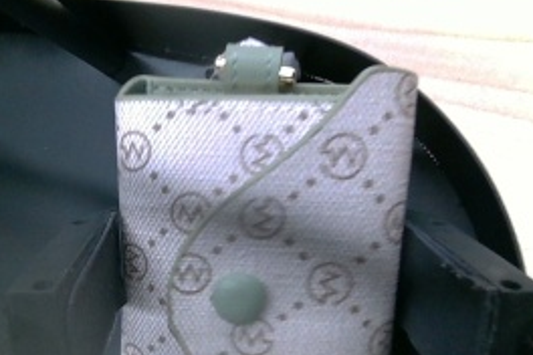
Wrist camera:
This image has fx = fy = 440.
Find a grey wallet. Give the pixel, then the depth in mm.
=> 259,232, 80 mm
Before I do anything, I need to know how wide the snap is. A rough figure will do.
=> about 10 mm
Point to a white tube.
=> no white tube visible
